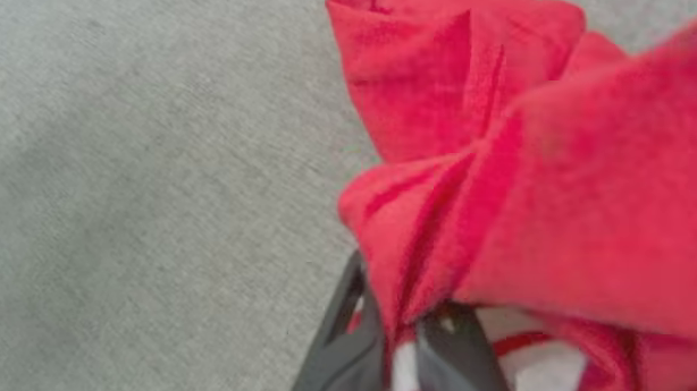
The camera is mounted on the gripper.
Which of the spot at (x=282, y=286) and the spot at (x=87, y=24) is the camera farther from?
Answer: spot at (x=87, y=24)
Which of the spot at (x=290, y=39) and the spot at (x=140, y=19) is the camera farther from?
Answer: spot at (x=140, y=19)
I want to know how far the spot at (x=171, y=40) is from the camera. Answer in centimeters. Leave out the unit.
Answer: 26.2
